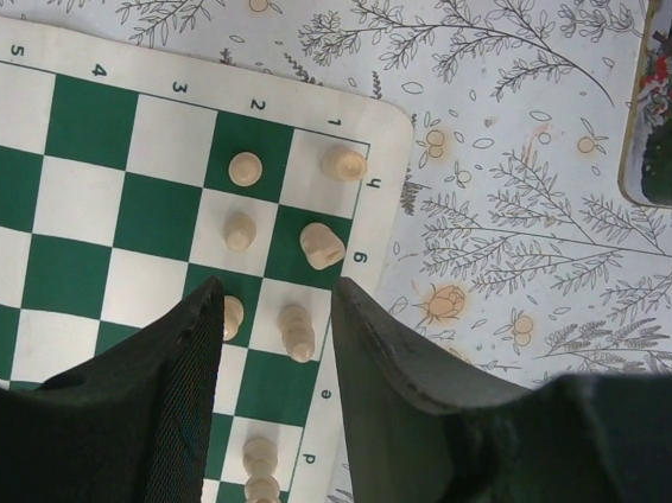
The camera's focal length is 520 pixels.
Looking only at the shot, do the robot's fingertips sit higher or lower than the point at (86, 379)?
Higher
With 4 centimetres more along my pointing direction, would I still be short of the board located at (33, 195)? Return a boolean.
True
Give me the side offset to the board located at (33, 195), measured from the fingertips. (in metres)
0.115 metres left
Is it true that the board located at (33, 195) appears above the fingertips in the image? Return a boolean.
True
